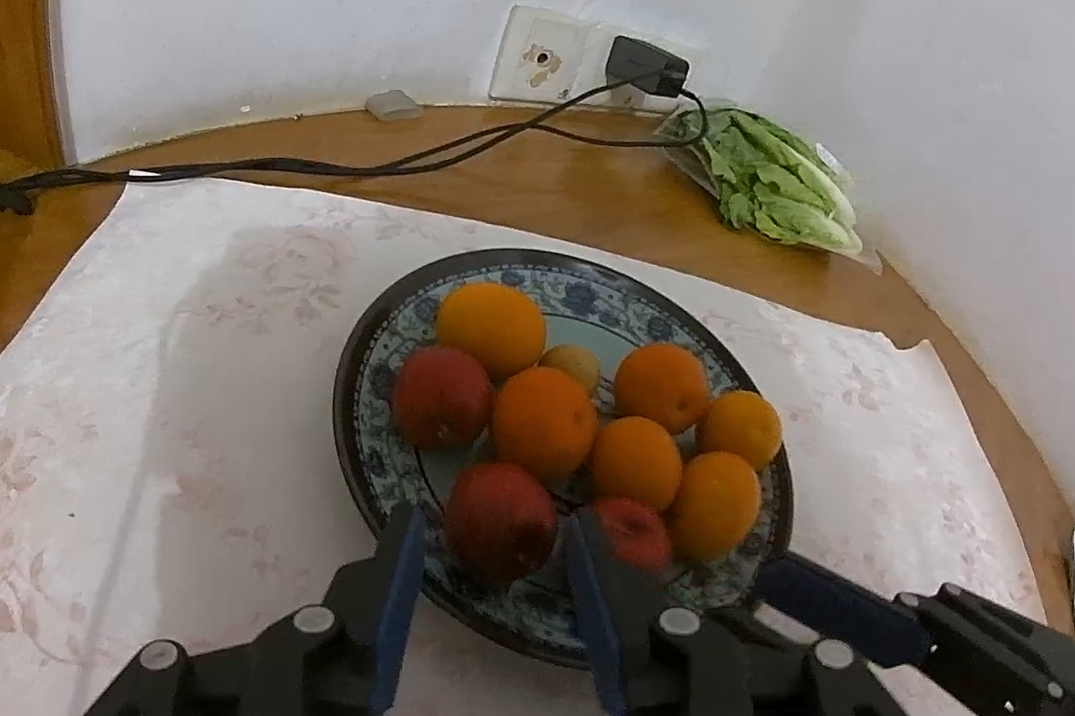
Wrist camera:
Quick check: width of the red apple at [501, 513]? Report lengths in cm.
The physical width of the red apple at [501, 513] comes out to 3.2 centimetres.

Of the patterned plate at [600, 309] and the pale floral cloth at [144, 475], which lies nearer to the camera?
Looking at the patterned plate at [600, 309] and the pale floral cloth at [144, 475], the camera sits closer to the pale floral cloth.

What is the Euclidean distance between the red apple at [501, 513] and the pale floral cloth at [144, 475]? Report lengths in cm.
A string stretched from the red apple at [501, 513] to the pale floral cloth at [144, 475] would measure 11.3 centimetres.

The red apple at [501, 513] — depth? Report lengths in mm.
The red apple at [501, 513] appears at a camera distance of 129 millimetres.

